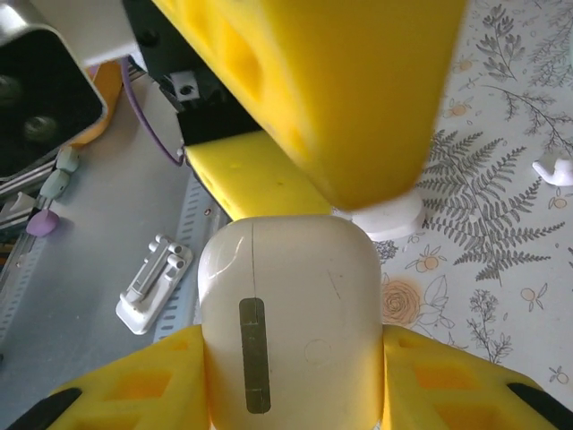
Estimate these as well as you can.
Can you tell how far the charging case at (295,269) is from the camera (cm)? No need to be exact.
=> 8 cm.
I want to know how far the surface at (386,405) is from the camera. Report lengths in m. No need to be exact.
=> 0.08 m.
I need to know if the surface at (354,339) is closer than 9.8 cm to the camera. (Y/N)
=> Y.
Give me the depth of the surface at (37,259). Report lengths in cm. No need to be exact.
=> 61 cm.
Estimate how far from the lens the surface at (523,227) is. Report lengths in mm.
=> 258 mm.
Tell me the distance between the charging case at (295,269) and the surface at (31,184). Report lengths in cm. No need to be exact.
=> 89 cm.
